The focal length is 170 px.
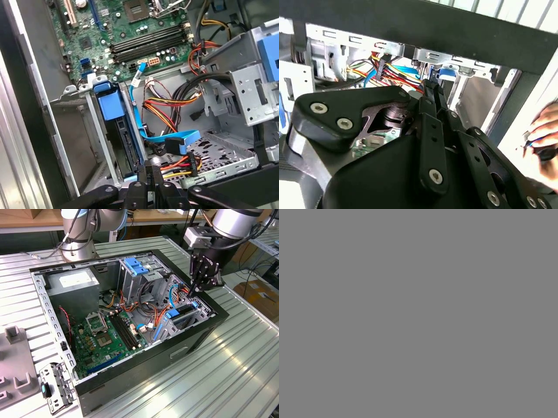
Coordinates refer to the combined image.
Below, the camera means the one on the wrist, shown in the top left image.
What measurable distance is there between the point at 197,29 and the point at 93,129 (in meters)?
0.275

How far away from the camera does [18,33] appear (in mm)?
175

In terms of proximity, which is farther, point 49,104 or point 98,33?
point 98,33

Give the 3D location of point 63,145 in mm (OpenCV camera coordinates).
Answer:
(-80, 41, 179)

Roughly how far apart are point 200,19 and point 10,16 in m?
0.287

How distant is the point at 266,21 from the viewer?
0.936 ft

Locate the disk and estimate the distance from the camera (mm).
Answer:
(109,106), 187 mm

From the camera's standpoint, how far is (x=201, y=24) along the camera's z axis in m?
0.300

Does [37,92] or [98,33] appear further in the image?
[98,33]

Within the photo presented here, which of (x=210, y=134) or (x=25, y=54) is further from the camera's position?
(x=210, y=134)

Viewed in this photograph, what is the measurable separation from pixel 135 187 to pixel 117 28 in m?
0.298

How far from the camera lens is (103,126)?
0.642ft

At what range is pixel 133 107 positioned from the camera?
26.9 centimetres

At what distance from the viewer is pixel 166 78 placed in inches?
13.31

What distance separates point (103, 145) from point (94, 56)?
0.198m

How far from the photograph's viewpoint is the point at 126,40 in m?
0.320

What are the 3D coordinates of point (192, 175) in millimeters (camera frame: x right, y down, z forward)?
(54, 70, 174)

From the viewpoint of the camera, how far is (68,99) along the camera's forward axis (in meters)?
0.215
